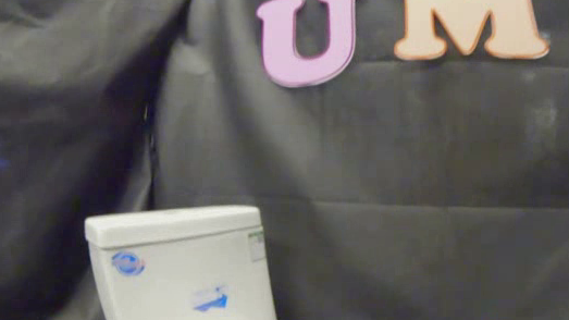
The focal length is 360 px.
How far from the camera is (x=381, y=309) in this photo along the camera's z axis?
752mm

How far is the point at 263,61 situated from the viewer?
0.923 metres

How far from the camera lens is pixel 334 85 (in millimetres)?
834

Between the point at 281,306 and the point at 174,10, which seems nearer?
the point at 281,306

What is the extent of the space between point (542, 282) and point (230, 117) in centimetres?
91.7

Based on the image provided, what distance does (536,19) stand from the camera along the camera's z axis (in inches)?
24.02

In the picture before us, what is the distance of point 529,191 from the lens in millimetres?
636

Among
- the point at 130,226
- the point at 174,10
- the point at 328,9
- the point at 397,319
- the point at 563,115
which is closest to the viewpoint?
the point at 130,226

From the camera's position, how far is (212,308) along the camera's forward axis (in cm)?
59.2

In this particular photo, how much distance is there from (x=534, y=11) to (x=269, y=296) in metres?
0.946

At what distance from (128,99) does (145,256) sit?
569mm

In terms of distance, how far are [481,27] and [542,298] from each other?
0.739 m

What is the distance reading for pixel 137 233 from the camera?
52.8 cm

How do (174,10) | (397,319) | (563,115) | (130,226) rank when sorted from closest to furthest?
1. (130,226)
2. (563,115)
3. (397,319)
4. (174,10)

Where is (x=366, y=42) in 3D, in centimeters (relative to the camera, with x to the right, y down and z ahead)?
(17.2, -31.9, 78.7)

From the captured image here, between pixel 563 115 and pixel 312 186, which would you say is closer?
pixel 563 115

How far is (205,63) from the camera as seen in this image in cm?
101.2

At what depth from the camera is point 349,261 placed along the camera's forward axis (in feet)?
2.596

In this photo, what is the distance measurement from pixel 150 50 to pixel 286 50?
419 mm

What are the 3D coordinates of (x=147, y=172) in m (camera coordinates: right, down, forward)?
(-0.393, 0.028, 0.958)

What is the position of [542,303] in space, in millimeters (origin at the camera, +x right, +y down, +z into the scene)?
(565, 373, 587)

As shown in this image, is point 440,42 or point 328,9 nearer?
point 440,42

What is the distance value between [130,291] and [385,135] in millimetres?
631
